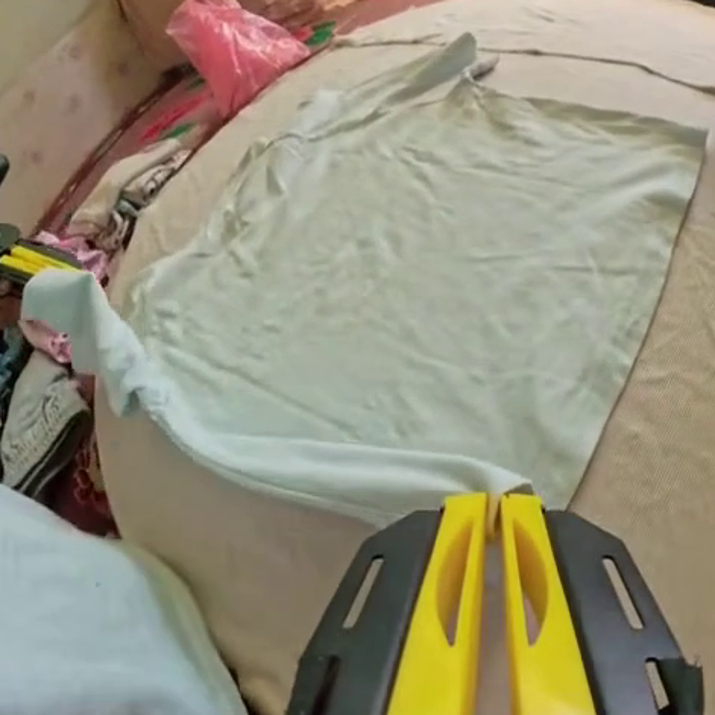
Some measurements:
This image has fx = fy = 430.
[request] what depth is the spot at pixel (676, 163) at
Measure in millimetres. Roughly is fine. Number only.
[reply] 319
[request] Does the spot at pixel (463, 374) fall at a range of less than 190 mm from the camera? Answer yes or no.
[reply] No.
[request] depth of the spot at pixel (627, 172) relative to the spot at pixel (559, 362), how much more
Measure in millimetres. Roughly is fine. Number only.
[reply] 76
[request] Is the spot at pixel (287, 635) farther from the camera than the spot at pixel (427, 249), or is it the other way around?
[reply] spot at pixel (427, 249)
[request] Estimate the distance from the camera to the spot at pixel (161, 658). Measure in millimetres. Roughly is fine. Number only.
[reply] 222
[request] Measure the straight-line distance from the spot at pixel (287, 635) to the spot at pixel (559, 362). Measure in millimetres. Roughly is fine. Number only.
[reply] 256
